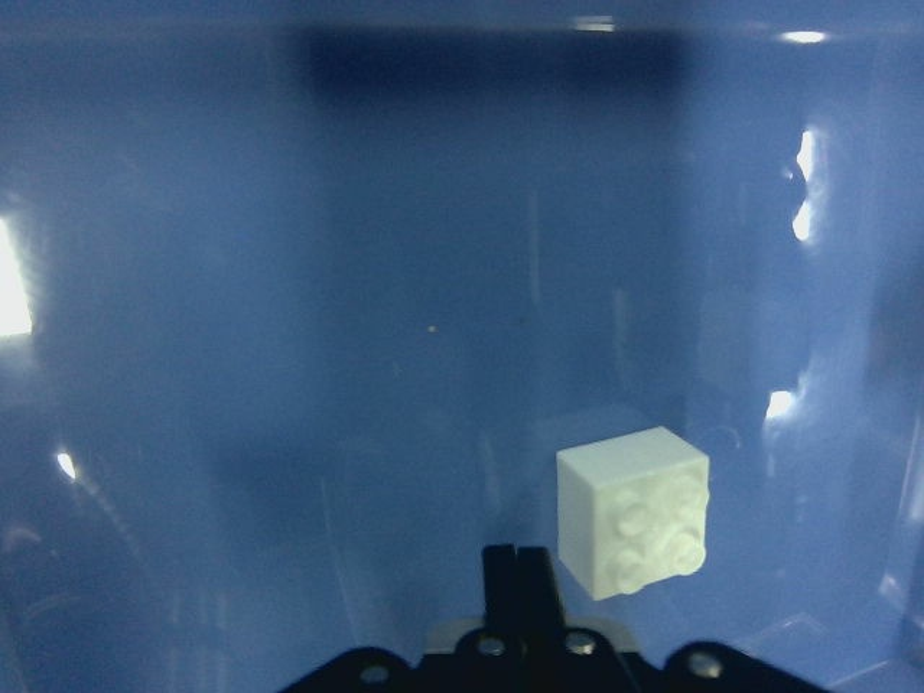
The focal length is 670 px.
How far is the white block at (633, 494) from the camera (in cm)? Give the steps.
True span ≈ 3.8 cm
Endpoints: (632, 434), (635, 591)
Apparent span = √((635 − 632)² + (591 − 434)²) = 157 px
Depth = focal length × true span / apparent span = 670 × 3.8 / 157 = 16.2 cm
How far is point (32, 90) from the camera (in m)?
0.110
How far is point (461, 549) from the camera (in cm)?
16.8
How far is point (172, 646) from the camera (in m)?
0.148
